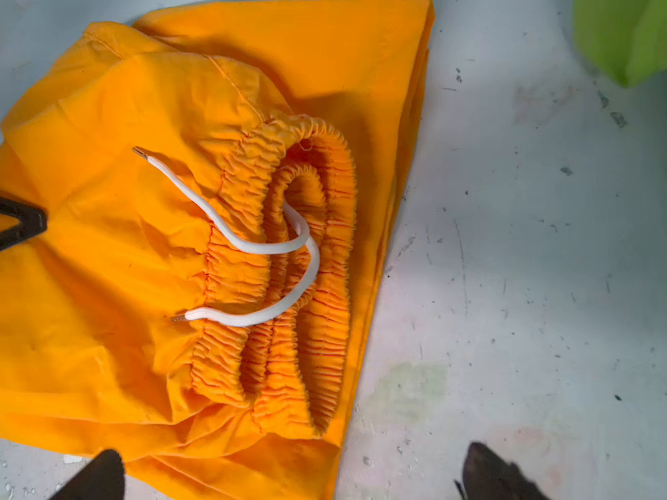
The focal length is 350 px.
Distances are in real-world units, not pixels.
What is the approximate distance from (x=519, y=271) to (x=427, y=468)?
11.0 centimetres

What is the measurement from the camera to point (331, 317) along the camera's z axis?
0.191 m

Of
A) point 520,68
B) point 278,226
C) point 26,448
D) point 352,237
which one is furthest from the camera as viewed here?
point 26,448

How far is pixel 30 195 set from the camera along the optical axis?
0.221 metres

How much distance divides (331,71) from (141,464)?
10.56 inches

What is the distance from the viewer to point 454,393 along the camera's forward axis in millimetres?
195

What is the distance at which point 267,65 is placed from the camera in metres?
0.235

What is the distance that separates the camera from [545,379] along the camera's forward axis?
0.614 feet

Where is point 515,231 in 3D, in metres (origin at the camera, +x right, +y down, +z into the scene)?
(0.095, -0.009, 0.201)

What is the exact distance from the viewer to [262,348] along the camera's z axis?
0.172 m

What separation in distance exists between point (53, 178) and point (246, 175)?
162mm

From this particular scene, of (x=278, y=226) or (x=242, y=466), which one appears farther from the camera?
(x=242, y=466)

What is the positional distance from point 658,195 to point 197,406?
0.823 feet

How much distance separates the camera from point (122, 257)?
20.7cm

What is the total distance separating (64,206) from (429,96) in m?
0.252

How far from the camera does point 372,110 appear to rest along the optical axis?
217mm

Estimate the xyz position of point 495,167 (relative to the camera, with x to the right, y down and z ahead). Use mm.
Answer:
(88, -43, 209)

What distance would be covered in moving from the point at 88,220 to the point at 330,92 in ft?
0.591

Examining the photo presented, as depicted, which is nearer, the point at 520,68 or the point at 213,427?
the point at 213,427

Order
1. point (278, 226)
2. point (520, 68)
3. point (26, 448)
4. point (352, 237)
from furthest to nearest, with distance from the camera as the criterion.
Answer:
point (26, 448) > point (520, 68) > point (352, 237) > point (278, 226)

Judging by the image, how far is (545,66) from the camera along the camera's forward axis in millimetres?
212

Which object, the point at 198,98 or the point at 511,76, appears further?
the point at 511,76

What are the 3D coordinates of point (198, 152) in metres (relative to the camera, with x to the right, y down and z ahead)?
(-0.076, -0.051, 0.187)
